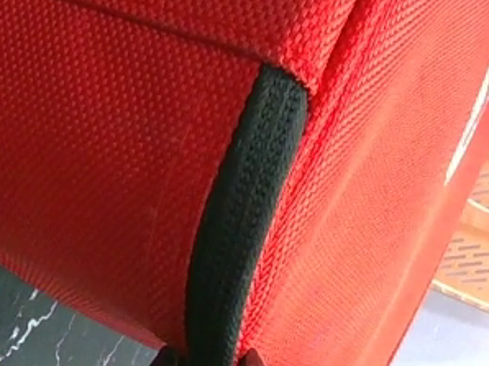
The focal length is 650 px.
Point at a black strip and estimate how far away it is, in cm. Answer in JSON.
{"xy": [242, 201], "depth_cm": 10.2}
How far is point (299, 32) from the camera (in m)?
0.10
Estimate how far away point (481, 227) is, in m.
0.70
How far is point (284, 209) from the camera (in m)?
0.11
